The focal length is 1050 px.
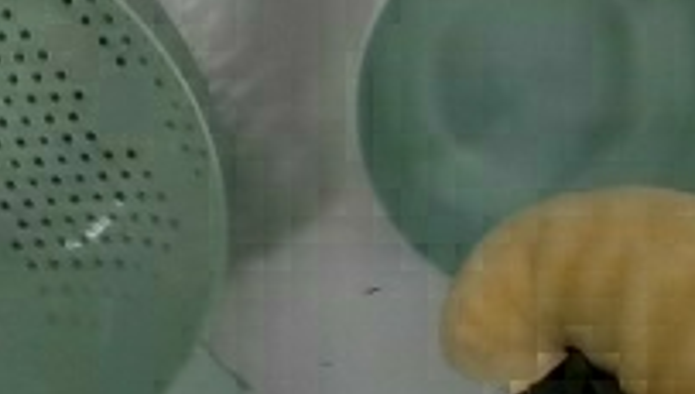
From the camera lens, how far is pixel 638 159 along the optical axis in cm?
37.3

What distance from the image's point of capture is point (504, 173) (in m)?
0.383

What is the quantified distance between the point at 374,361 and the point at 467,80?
107mm

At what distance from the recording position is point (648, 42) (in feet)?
1.206

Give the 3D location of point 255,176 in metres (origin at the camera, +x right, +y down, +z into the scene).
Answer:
(-0.034, -0.008, 0.404)

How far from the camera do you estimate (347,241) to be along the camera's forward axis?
39.7 centimetres

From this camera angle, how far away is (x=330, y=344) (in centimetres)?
39.0

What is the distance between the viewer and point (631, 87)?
372 millimetres

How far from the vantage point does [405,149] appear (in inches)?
15.12

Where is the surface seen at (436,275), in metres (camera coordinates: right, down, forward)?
(0.032, 0.029, 0.385)

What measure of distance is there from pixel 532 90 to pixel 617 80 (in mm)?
31

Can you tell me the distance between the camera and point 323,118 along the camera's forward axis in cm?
40.1

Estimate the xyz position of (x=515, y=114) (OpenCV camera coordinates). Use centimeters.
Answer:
(6.1, -3.0, 38.2)

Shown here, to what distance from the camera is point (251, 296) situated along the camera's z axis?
0.401m
